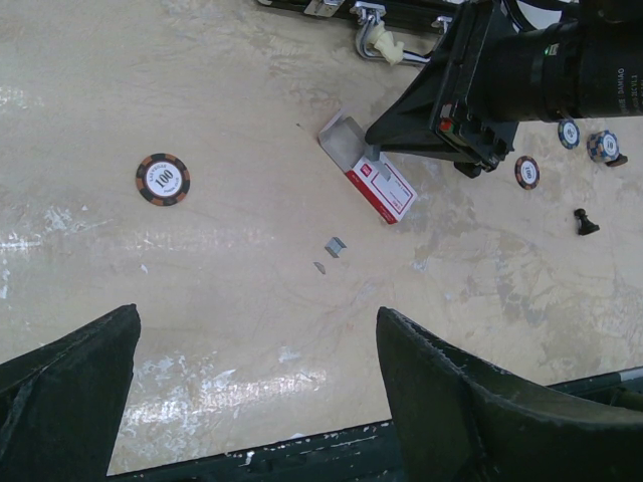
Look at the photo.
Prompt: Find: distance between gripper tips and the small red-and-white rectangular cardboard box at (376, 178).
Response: Roughly 27.2 centimeters

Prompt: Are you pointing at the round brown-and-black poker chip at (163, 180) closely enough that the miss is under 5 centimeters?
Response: No

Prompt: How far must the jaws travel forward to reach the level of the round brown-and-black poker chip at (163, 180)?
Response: Roughly 17.1 centimeters

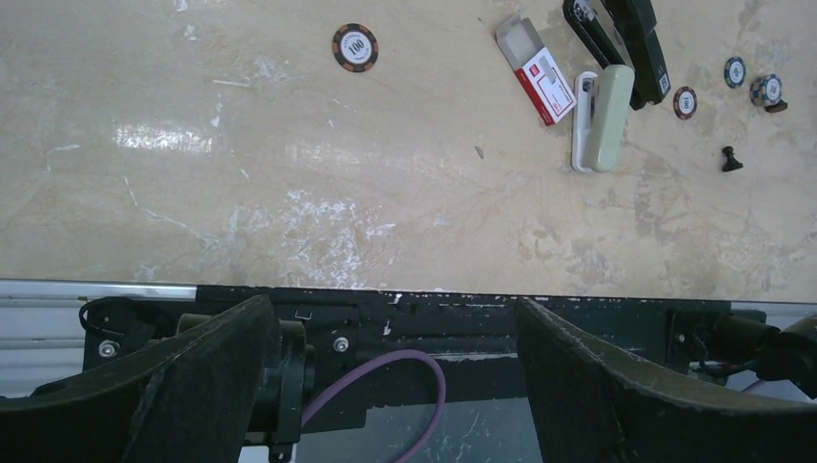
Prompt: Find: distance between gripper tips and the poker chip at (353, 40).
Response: Roughly 28.0 centimeters

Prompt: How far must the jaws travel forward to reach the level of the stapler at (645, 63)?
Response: Roughly 33.3 centimeters

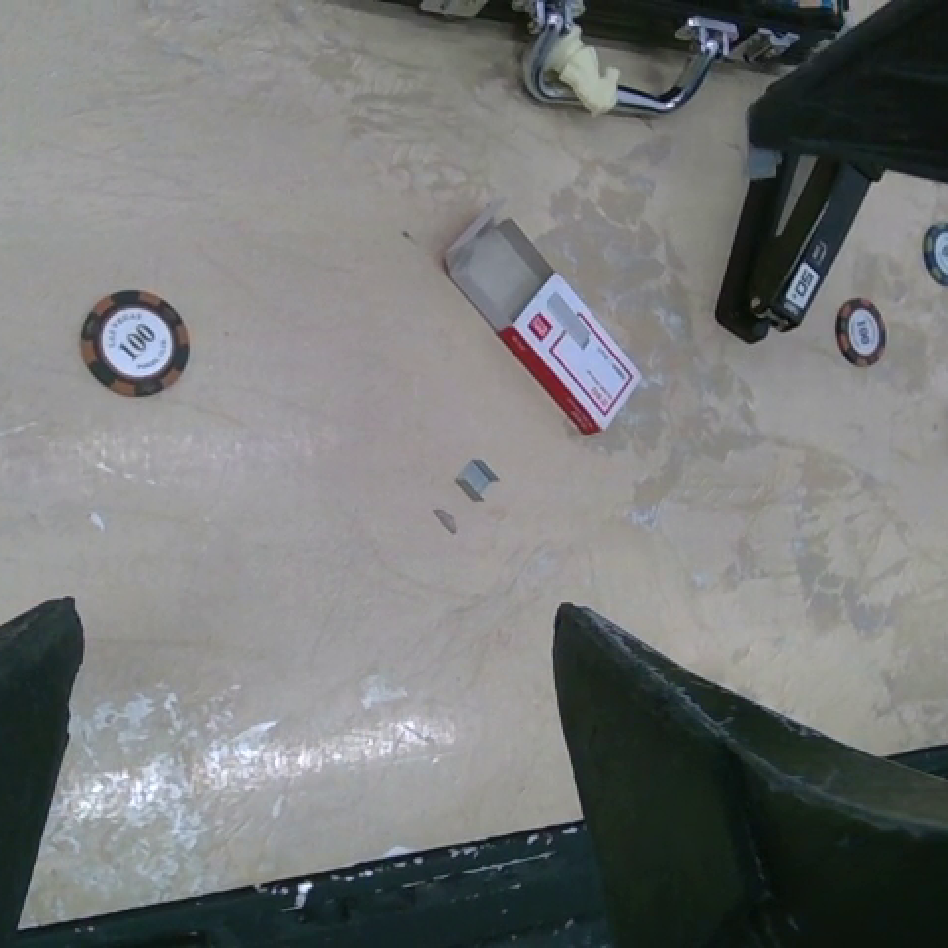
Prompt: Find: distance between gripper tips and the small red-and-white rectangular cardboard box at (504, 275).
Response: Roughly 27.5 centimeters

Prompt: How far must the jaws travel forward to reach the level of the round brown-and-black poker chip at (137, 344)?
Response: Roughly 17.0 centimeters

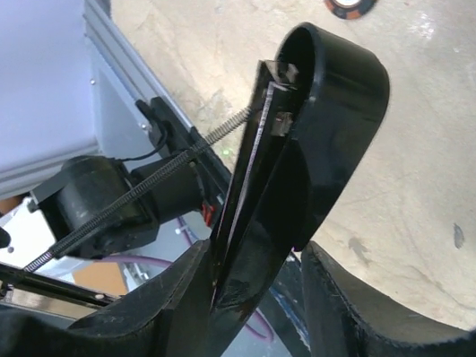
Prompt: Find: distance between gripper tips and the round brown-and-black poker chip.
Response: Roughly 15.5 centimeters

